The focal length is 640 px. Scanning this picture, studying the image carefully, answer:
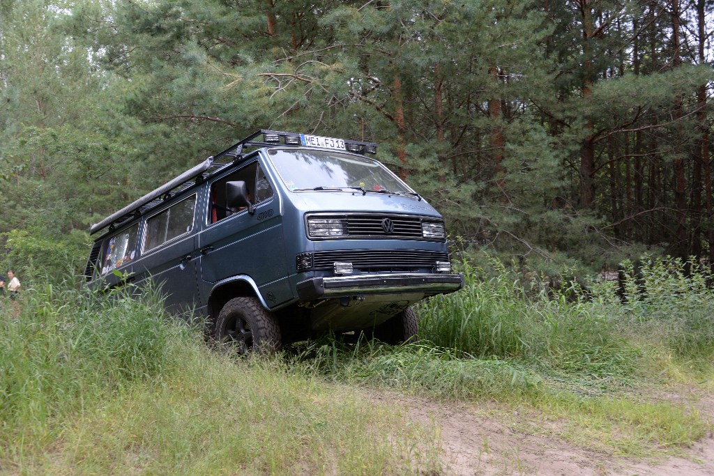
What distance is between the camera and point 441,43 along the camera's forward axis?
11.9 m

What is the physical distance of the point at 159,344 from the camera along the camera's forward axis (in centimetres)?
479

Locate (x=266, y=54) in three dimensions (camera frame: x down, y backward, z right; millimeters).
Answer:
(-4043, -13992, -1998)

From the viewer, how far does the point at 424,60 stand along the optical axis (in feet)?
37.4

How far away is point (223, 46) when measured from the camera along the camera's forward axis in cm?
1538

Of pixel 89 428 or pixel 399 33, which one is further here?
pixel 399 33

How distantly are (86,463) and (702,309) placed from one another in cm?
715

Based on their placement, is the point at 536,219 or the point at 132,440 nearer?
the point at 132,440

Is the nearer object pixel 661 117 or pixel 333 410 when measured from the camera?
pixel 333 410

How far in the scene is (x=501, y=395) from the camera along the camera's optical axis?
197 inches

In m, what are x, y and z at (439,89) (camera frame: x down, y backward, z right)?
(-3.45, -14.80, 1.92)

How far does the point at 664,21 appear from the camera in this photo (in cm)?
1802

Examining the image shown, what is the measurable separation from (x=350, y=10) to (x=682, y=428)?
9187mm

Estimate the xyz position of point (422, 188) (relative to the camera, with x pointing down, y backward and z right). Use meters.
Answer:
(-0.97, -12.45, 1.27)

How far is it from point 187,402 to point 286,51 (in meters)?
10.9

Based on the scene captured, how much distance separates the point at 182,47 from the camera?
14516 millimetres

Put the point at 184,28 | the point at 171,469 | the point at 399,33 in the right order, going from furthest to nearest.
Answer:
the point at 184,28, the point at 399,33, the point at 171,469

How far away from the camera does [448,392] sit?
199 inches

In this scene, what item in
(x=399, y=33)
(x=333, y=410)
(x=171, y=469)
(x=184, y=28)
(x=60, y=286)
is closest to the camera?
(x=171, y=469)

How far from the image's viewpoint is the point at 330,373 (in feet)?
18.9

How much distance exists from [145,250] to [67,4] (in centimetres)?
2073

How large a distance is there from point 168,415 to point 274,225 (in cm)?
217

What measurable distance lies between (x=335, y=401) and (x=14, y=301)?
108 inches
